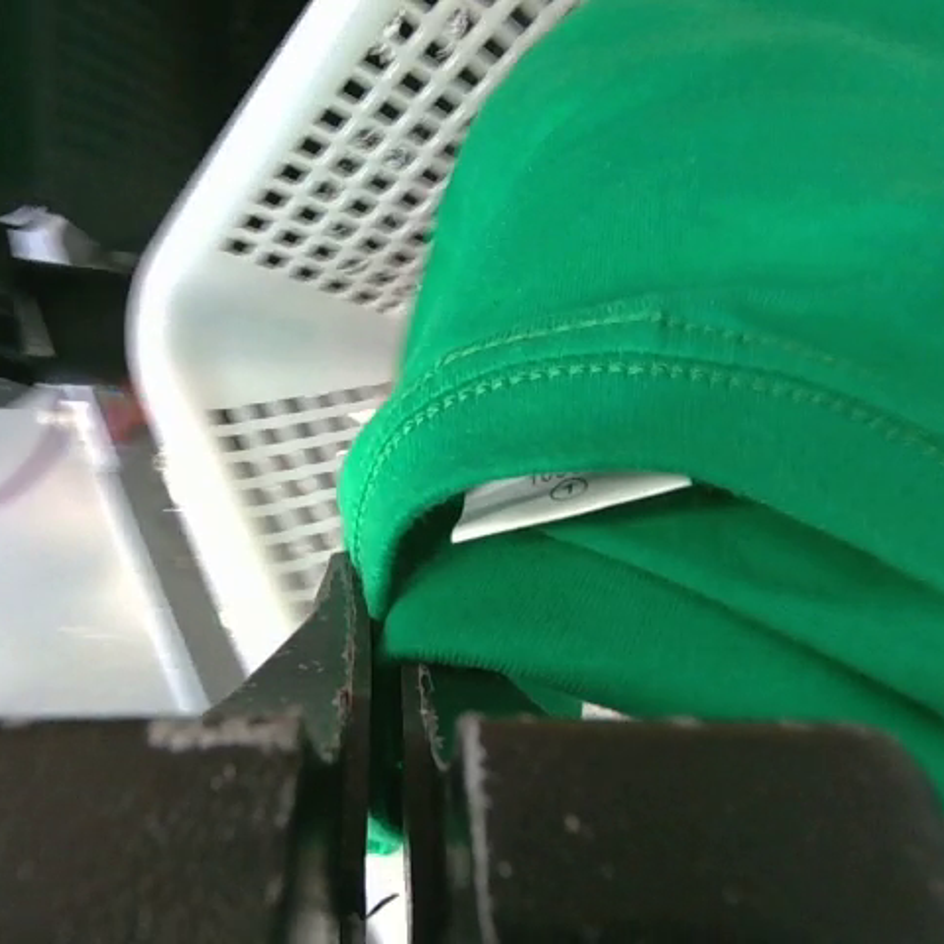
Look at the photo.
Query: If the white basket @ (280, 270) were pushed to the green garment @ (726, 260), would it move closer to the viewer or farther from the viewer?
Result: Closer.
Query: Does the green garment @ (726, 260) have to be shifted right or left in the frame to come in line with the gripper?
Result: Left.
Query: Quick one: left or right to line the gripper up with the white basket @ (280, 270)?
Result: Left.
